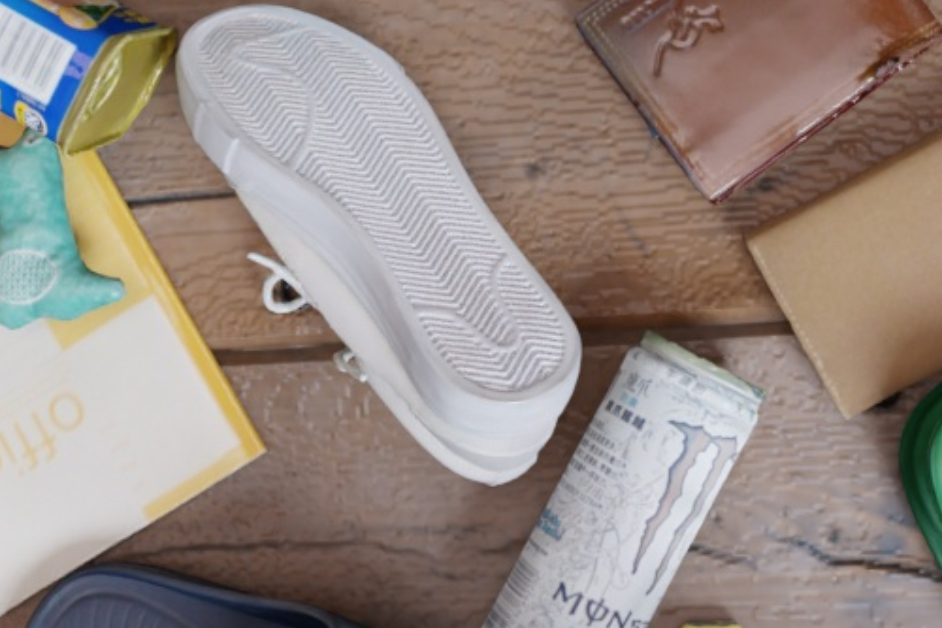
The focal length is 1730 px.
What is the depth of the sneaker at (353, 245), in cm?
72.5
